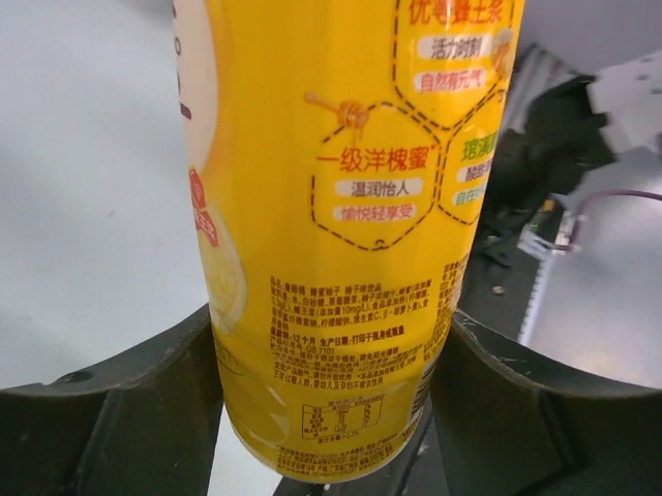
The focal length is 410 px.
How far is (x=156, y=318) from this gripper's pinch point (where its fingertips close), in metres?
0.240

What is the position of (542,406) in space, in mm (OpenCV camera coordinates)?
(32, 24, 61)

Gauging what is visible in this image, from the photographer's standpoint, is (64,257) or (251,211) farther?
(64,257)

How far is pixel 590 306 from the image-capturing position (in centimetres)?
46.9

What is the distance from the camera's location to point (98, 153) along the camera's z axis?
14.75 inches

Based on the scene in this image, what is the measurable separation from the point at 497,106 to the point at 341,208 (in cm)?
3.3

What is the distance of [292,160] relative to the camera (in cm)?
6.6

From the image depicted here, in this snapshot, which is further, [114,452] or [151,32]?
[151,32]

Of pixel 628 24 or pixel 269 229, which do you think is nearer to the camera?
pixel 269 229

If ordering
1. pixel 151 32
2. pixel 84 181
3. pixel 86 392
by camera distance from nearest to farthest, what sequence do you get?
pixel 86 392, pixel 84 181, pixel 151 32

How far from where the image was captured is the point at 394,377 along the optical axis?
94 millimetres

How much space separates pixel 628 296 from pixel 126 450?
1.908 feet

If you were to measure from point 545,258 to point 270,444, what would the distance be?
0.458m

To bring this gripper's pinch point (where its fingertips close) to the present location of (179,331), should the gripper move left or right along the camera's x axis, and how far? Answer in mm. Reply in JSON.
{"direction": "left", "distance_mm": 39}

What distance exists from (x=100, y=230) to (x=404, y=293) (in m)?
0.346

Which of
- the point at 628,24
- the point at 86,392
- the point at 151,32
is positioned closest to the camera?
the point at 86,392

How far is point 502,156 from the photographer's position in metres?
0.485

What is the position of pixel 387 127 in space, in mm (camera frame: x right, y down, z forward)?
(8, -20, 64)

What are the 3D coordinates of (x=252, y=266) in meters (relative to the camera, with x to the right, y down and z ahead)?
(-0.016, 0.003, 0.078)

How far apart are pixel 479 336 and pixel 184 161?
0.365m

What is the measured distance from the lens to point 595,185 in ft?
1.814

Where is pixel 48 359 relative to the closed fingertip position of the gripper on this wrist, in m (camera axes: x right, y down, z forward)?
(-0.216, 0.064, 0.154)

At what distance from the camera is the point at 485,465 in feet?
0.278

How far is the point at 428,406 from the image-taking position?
36.8 cm

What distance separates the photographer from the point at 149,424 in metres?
0.077

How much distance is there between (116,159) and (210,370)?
1.102 feet

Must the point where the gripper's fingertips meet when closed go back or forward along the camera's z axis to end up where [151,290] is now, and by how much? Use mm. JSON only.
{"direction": "forward", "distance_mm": 193}
